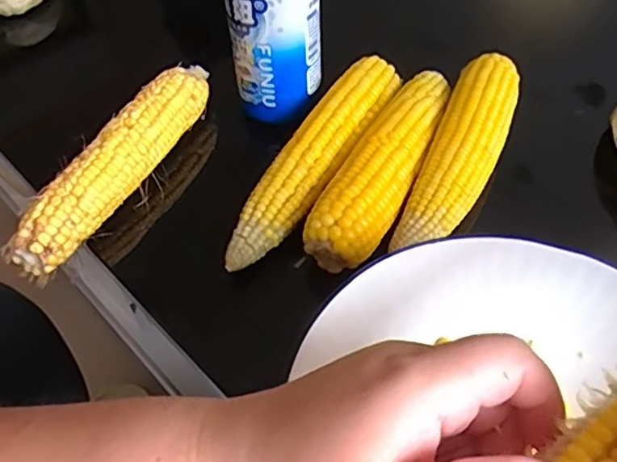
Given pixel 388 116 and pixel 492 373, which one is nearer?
pixel 492 373

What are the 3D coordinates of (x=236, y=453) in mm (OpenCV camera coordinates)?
(-22, 69, 180)

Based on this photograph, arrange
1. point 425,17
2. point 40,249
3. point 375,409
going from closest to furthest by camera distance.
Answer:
point 375,409 → point 40,249 → point 425,17

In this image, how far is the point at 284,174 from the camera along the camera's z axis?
1.231 feet

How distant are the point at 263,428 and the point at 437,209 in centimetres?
21.3

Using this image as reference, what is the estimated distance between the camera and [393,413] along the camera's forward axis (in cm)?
17.1

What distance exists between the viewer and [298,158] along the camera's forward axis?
15.06 inches

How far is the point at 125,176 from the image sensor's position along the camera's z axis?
15.51 inches

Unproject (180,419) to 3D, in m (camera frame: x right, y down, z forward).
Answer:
(-0.044, 0.064, 0.199)

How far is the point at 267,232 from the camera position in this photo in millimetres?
363

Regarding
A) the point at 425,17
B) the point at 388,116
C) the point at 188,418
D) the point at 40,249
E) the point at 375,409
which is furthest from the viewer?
the point at 425,17

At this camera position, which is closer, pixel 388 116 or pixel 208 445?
pixel 208 445

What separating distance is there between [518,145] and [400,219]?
2401 millimetres

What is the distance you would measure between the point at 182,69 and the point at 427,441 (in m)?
0.355

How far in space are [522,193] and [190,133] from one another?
2.433 meters

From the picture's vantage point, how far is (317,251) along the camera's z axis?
0.350 m

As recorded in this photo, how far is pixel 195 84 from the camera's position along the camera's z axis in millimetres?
446

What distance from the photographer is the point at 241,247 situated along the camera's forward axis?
14.18 inches

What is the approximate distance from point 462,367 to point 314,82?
0.309 meters

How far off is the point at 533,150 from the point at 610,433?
2582 mm

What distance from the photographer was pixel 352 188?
352 millimetres

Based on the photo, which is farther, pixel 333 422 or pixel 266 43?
pixel 266 43

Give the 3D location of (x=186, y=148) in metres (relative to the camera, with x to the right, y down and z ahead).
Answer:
(-0.095, -0.065, 0.456)
